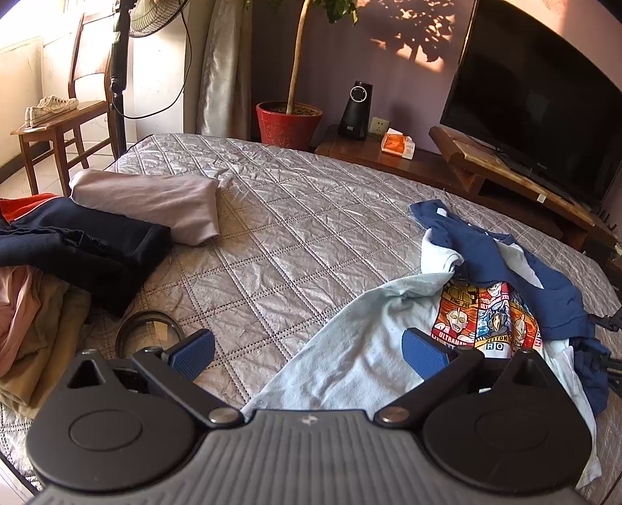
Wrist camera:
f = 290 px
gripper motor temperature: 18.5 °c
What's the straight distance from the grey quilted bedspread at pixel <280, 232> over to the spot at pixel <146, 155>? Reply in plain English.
Around 0.350 m, point to point.
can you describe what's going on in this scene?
it's a bedroom with clothes on the bed, some stacked in a pile on the left and others lying loose on the right. behind the bed there's a tv on a wooden stand, a potted plant, a fan and a chair. the dark gripper is in the foreground, reaching over the bed.
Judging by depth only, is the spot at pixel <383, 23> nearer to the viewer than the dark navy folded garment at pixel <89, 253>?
No
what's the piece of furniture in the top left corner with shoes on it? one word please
chair
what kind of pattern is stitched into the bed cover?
it has a quilted pattern of crisscrossing diamond shapes.
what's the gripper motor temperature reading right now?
the gripper motor is reading 18.5 °c.
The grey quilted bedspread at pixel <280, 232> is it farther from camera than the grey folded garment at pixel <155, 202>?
Yes
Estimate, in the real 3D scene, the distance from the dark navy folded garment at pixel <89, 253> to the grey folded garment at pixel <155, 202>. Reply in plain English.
My estimate is 0.121 m.
